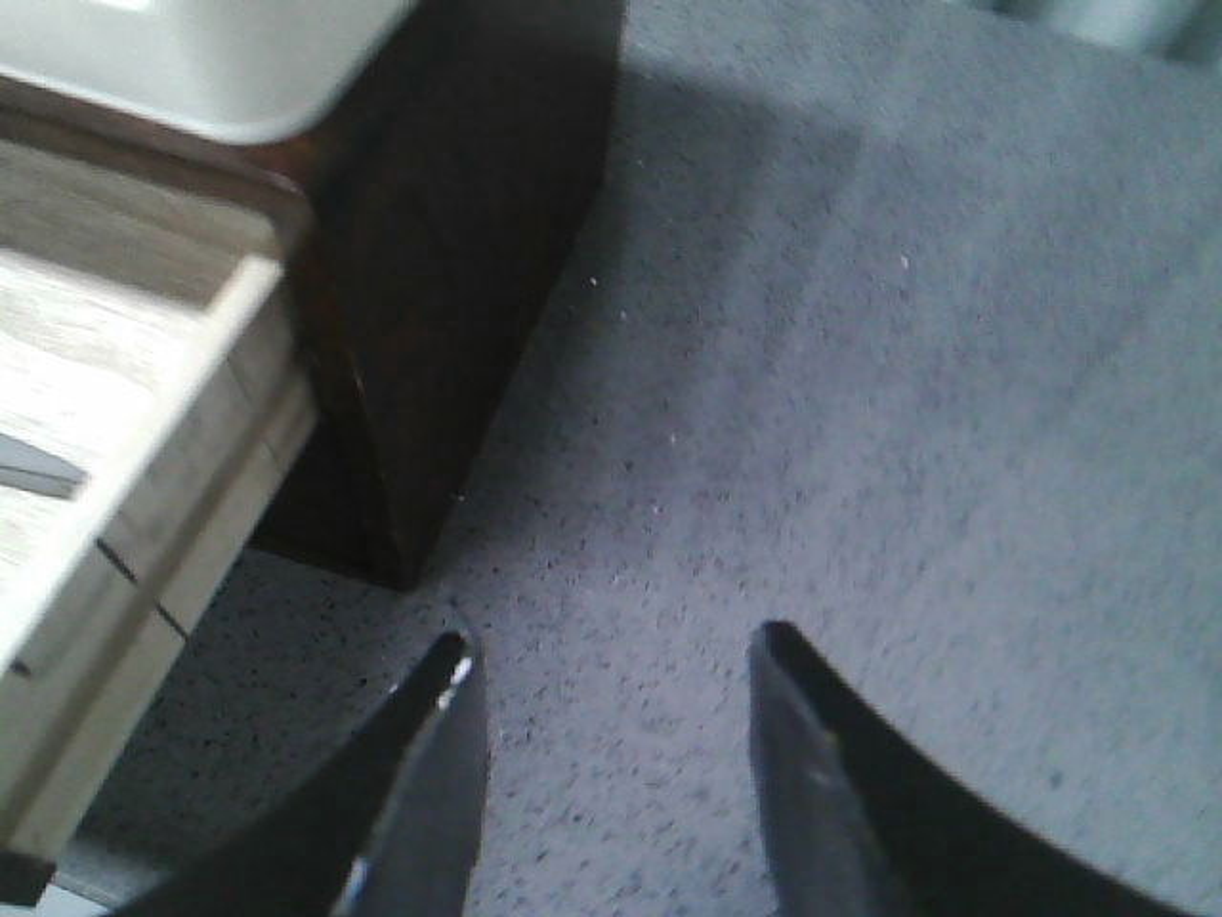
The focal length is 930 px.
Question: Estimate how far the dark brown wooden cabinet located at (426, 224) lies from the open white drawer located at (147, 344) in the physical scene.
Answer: 8.5 cm.

